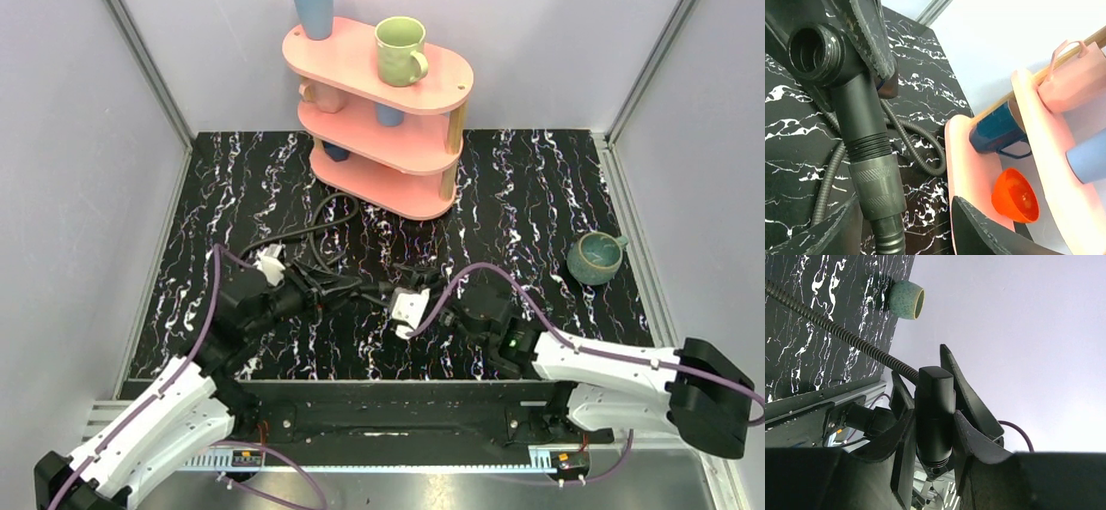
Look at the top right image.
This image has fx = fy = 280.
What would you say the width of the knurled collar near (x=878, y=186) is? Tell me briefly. The knurled collar near (x=878, y=186) is approximately 1.9 cm in width.
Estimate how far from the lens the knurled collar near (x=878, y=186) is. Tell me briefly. From the lens, the knurled collar near (x=878, y=186) is about 11.5 cm away.
